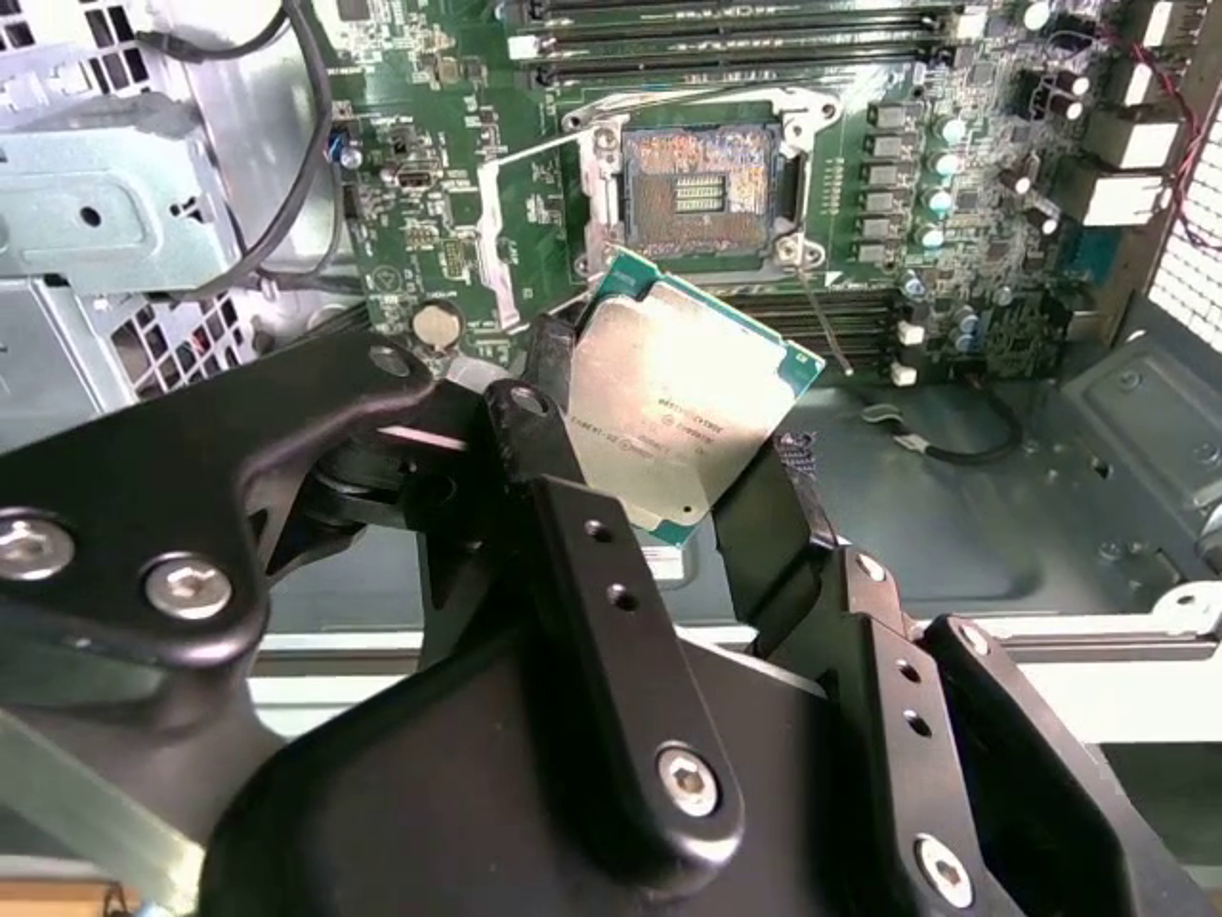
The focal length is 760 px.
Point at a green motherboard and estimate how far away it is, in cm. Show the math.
Position in the image: (860, 157)
Opposite edges: (346, 191), (1098, 191)
Size in pixels = 1098 - 346 = 752 px
True size ~ 28.0 cm
Distance = focal length * true size / size in pixels = 760 * 28.0 / 752 = 28.3 cm
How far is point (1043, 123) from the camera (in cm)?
27.7
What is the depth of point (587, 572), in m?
0.080
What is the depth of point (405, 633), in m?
0.231
